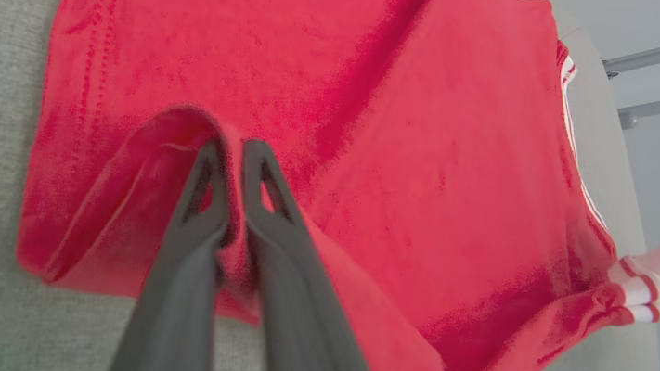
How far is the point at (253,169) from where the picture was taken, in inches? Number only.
3.6
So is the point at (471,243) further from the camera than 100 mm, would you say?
Yes
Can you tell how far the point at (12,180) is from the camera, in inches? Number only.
4.1
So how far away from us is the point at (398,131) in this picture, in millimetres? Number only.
223
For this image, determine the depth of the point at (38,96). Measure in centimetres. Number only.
11.0
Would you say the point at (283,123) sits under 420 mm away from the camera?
Yes
